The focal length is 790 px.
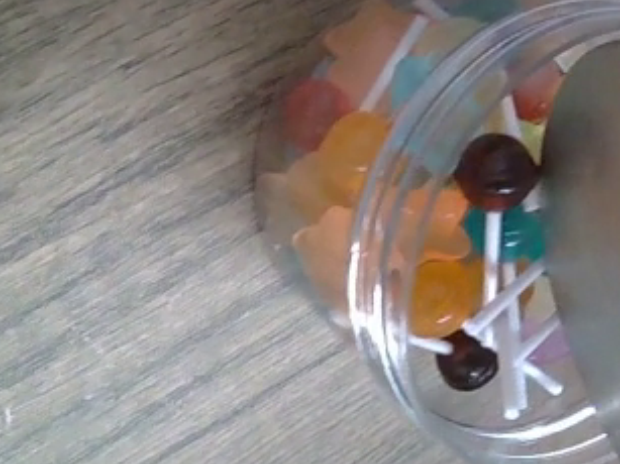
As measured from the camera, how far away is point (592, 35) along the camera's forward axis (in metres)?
0.121

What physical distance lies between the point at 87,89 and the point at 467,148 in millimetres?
69

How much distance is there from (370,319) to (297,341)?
0.190 feet

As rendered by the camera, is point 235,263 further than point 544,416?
Yes

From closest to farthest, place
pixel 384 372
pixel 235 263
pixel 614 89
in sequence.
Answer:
pixel 614 89 → pixel 384 372 → pixel 235 263

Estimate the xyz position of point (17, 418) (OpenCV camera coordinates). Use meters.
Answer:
(-0.056, 0.036, 0.163)

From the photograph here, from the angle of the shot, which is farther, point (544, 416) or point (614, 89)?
point (544, 416)

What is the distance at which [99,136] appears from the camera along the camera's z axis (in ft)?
0.502

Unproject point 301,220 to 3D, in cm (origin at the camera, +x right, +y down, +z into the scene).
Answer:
(-0.1, -0.2, 14.6)

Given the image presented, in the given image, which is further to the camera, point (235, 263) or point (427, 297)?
point (235, 263)

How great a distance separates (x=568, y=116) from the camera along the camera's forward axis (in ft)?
0.399

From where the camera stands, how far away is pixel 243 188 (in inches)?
6.55

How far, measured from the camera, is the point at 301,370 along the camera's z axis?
0.605 feet

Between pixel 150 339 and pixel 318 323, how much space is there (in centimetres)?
3.7

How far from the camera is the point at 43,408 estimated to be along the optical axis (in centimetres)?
16.5

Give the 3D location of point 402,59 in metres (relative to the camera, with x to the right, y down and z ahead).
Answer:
(0.016, -0.030, 0.135)

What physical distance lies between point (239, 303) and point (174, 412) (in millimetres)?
27

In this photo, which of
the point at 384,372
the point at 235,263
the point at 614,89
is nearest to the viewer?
the point at 614,89

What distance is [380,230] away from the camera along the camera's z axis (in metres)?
0.124

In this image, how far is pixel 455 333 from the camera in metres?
0.156

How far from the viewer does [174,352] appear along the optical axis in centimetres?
17.1
